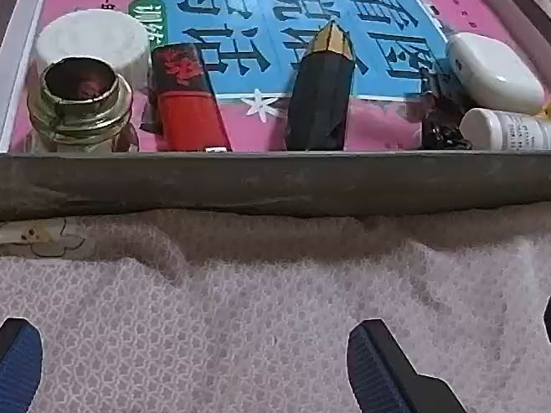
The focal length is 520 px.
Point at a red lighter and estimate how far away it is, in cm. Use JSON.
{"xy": [187, 111], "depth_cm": 19.7}
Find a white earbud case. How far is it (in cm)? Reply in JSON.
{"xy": [497, 74], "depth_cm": 21.0}
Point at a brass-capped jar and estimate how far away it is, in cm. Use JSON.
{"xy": [83, 107], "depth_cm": 16.3}
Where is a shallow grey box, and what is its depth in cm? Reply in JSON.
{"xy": [275, 187], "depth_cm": 17.3}
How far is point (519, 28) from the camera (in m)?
0.271
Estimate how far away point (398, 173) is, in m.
0.171
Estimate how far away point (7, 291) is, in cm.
16.1
